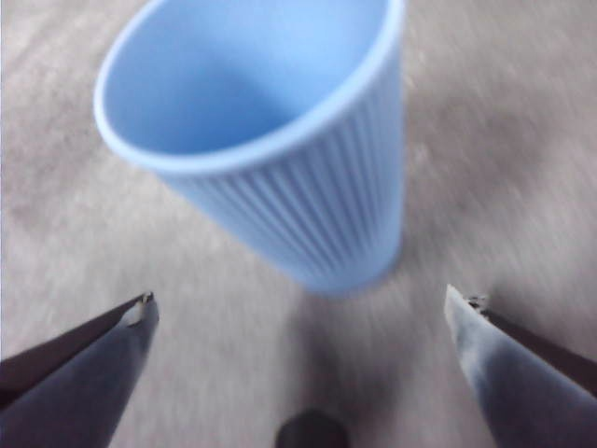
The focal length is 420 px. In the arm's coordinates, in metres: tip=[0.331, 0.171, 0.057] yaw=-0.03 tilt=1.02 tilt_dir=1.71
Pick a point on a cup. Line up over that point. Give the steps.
Cup: pixel (281, 159)
Spot straight below the gripper: (305, 303)
Gap right in the picture ≈ 0.013 m, ignoring height (the point only appears left of the landing spot because of the viewpoint)
Gap up in the picture ≈ -0.001 m
Picture right, in the arm's axes = (cos(yaw), sin(yaw)) = (cos(-0.03), sin(-0.03)) = (1.000, -0.030)
Picture up, in the arm's axes = (-sin(yaw), cos(yaw)) = (0.030, 1.000)
Move = gap right * picture right + gap up * picture up = 0.013 * (1.000, -0.030) + (-0.001) * (0.030, 1.000) = (0.013, -0.001) m
Goal = tip + move = (0.331, 0.171) + (0.013, -0.001) = (0.344, 0.170) m
Distance to move = sqrt(0.013^2 + (-0.001)^2) = 0.013 m
Lined up before the move (within 0.02 m)? 0.013 < 0.02, so yes
